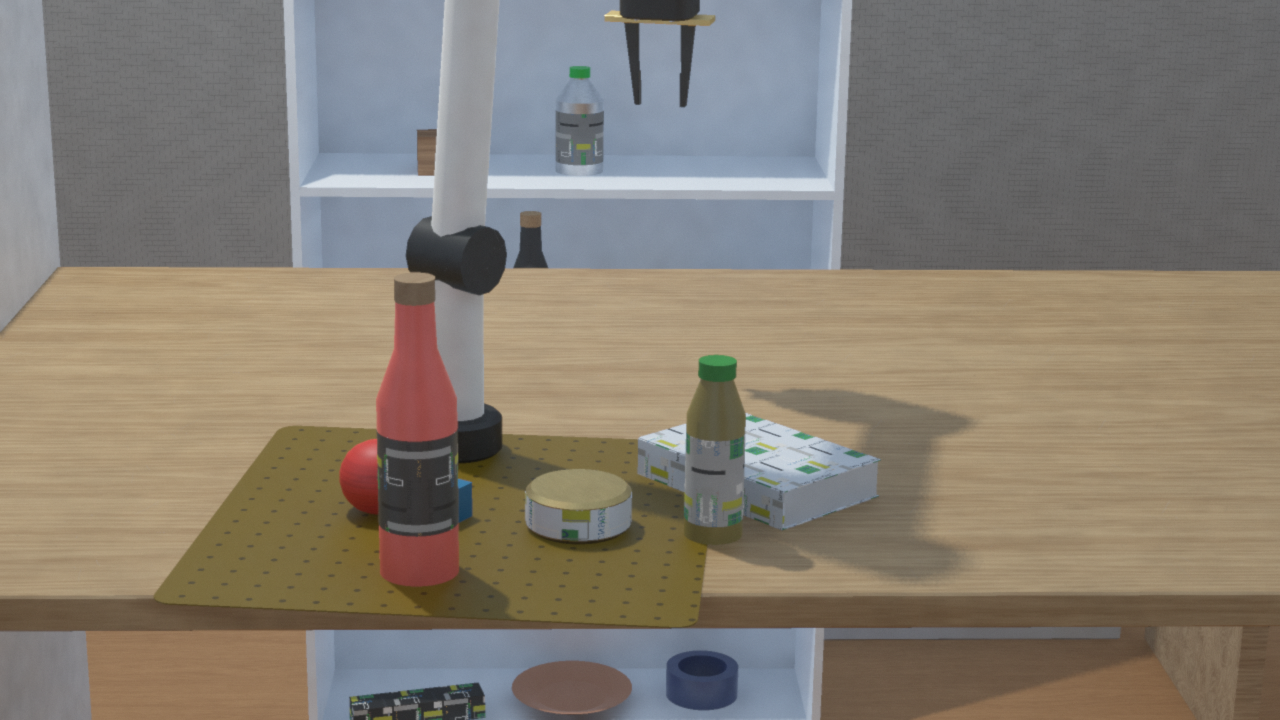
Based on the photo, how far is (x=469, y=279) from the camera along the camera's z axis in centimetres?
177.4

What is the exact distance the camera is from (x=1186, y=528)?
5.593ft

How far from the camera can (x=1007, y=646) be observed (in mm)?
3459

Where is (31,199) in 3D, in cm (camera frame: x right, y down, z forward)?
(-67.5, -17.8, 231.9)

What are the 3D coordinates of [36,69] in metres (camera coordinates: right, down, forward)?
(-0.676, -0.325, 2.341)

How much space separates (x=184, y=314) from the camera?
2261 millimetres

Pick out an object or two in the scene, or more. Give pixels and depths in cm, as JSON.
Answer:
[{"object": "book", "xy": [775, 472], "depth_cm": 171.7}, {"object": "bottle", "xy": [715, 455], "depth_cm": 163.1}]

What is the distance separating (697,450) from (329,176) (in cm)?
140.2

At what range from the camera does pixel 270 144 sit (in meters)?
4.647

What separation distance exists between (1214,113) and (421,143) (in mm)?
2408

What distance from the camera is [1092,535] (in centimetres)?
168.7

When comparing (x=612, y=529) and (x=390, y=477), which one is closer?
(x=390, y=477)

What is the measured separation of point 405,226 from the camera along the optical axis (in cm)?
310.3

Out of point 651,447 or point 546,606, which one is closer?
point 546,606

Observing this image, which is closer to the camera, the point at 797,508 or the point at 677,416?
the point at 797,508

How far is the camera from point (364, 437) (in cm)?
188.4

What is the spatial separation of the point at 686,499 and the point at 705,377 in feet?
0.340

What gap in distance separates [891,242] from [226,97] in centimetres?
152.4
